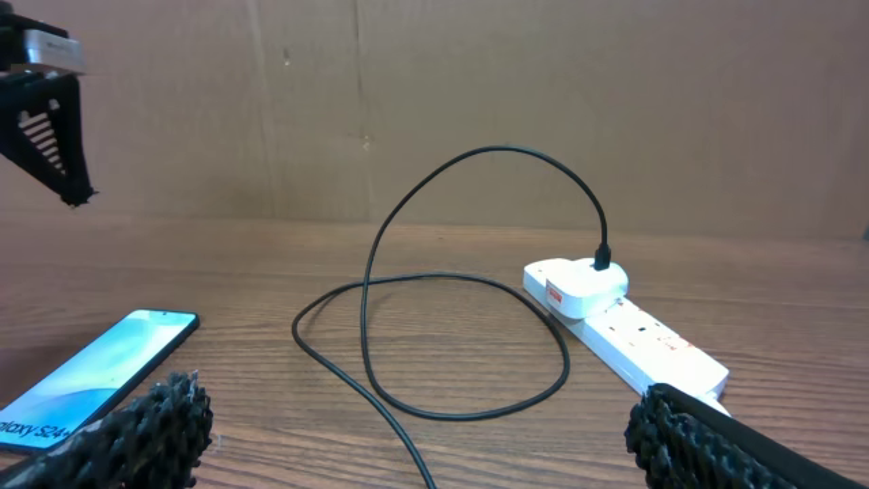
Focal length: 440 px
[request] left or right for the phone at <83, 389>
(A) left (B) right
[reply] A
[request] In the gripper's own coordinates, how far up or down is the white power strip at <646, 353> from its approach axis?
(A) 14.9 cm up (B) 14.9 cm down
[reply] B
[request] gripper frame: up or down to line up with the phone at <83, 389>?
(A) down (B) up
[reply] A
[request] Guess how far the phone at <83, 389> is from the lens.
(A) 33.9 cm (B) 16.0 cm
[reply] A
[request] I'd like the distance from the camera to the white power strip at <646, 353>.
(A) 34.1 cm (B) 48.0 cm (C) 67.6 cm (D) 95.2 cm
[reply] A
